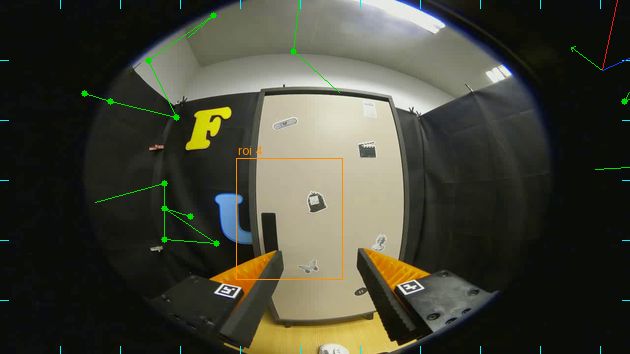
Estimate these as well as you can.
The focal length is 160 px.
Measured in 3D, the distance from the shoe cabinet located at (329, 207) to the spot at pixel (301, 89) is 34.5 centimeters.
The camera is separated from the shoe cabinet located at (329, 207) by 32.7 centimeters.
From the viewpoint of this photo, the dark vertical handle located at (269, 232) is 31.3 centimeters away.
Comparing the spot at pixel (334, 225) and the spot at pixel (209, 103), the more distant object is the spot at pixel (209, 103).
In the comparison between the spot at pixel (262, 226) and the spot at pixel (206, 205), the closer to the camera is the spot at pixel (262, 226).
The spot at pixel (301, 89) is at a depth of 35.3 centimeters.
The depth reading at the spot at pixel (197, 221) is 66.0 centimeters.
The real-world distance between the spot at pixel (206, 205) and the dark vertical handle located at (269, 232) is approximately 60.6 centimeters.
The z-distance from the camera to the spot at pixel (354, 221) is 32.9 centimeters.
